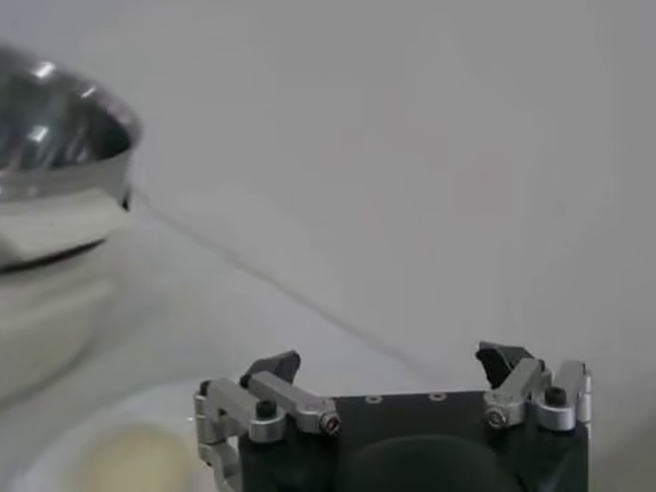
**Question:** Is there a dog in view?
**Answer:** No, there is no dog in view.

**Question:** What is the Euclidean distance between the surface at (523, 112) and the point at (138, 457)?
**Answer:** 49.8 centimetres.

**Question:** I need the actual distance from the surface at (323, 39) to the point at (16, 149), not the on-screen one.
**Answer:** 34.4 centimetres.

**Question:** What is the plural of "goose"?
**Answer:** Geese.

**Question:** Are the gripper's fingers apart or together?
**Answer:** The gripper's fingers are spread apart.

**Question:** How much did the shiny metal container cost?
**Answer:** The photo doesn't show its price, so I can't tell.

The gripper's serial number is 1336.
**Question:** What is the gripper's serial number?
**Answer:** It is 1336.

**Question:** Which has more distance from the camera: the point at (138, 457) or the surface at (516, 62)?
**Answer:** The surface at (516, 62).

